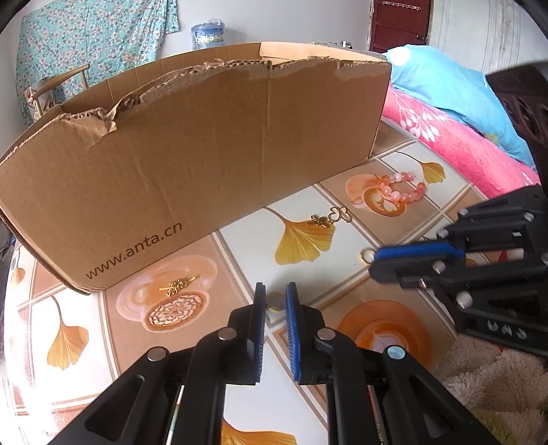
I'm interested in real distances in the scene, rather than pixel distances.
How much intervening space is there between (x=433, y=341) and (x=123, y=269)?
20.4 centimetres

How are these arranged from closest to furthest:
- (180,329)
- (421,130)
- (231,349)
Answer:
(231,349) < (180,329) < (421,130)

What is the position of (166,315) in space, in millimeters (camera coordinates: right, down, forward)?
(-64, 54, 115)

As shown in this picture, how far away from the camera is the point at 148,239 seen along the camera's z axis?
12.5 cm

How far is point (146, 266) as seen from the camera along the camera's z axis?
0.445 feet

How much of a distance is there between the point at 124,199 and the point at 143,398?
93mm

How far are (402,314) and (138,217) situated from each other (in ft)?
0.542

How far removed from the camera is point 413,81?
39.4 cm

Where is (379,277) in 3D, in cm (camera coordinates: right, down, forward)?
(6.4, 3.3, 12.5)

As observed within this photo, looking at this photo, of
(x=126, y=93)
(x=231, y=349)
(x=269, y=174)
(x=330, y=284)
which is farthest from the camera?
(x=126, y=93)

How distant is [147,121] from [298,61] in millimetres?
85

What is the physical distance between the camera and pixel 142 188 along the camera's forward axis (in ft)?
0.333

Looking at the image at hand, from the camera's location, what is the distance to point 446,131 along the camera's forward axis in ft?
0.937

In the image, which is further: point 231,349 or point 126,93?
point 126,93

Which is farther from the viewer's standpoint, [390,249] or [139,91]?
[390,249]

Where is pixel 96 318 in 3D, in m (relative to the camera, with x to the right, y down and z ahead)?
(-0.120, 0.062, 0.107)

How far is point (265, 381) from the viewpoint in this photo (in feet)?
0.304

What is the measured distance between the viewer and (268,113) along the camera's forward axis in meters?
0.119

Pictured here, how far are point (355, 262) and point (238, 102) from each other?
119mm

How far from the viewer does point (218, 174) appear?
0.128 m

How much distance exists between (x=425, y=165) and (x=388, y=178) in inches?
3.36

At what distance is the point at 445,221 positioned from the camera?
0.169 meters

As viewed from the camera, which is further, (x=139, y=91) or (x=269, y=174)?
(x=269, y=174)
